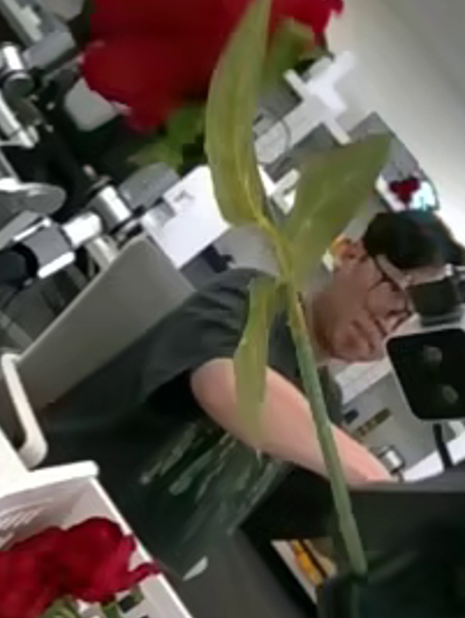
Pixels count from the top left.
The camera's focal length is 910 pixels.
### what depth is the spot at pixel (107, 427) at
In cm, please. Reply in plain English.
It's 132 centimetres away.

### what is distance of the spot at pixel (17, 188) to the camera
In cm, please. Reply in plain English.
Depth: 215 centimetres.

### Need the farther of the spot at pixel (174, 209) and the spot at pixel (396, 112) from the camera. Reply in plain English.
It's the spot at pixel (396, 112).

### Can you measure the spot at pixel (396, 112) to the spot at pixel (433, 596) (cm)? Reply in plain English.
Roughly 554 centimetres.

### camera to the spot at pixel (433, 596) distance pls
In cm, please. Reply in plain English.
36 centimetres from the camera.

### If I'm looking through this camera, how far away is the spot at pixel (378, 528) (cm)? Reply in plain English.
The camera is 37 centimetres from the spot at pixel (378, 528).

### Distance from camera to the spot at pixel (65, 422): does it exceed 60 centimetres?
yes

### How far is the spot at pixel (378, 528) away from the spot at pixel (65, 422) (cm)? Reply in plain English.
It comes to 102 centimetres.

